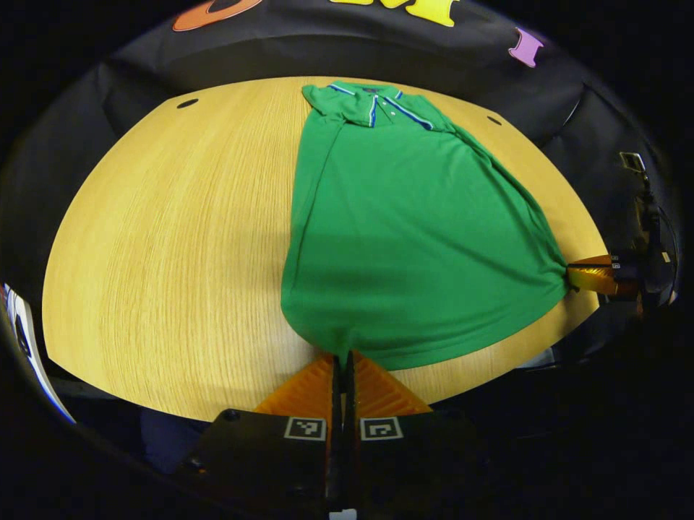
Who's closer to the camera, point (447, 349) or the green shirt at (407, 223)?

point (447, 349)

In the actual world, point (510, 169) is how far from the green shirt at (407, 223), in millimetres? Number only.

297

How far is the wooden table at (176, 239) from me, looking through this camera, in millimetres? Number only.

173

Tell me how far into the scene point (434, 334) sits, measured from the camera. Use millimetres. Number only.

167

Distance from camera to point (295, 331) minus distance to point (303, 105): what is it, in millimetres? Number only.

-156

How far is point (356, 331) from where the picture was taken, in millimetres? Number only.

160

